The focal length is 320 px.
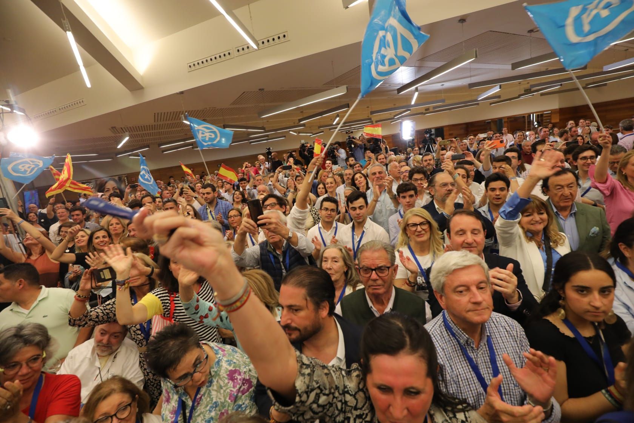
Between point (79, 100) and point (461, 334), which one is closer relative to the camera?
point (461, 334)

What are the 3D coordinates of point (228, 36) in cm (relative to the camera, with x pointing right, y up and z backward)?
(-211, 415, -757)

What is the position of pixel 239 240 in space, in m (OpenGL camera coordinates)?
(-0.71, -0.27, -2.93)

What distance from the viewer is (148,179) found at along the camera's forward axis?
6062 millimetres

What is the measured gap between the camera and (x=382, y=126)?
22.8 meters

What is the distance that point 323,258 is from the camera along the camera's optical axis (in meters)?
2.52

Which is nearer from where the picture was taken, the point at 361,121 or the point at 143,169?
the point at 143,169

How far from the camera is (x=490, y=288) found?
1586 mm

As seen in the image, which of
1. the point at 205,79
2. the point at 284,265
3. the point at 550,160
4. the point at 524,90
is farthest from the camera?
the point at 524,90

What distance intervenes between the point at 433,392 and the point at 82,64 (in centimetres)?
684

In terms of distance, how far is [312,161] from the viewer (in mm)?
3406

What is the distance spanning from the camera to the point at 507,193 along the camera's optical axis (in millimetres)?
3156

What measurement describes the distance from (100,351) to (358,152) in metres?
10.9

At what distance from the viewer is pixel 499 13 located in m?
6.12

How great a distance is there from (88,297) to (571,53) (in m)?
4.37

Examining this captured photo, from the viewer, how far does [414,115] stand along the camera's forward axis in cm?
1595

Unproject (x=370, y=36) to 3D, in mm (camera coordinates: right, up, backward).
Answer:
(514, 1670, -3049)

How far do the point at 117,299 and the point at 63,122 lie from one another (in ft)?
37.8

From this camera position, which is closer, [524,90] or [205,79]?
[205,79]

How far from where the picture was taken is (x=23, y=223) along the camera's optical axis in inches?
150

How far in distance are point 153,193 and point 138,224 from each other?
6.11m

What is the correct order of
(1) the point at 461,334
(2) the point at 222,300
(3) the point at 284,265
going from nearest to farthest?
(2) the point at 222,300 → (1) the point at 461,334 → (3) the point at 284,265

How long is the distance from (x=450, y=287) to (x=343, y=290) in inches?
44.0
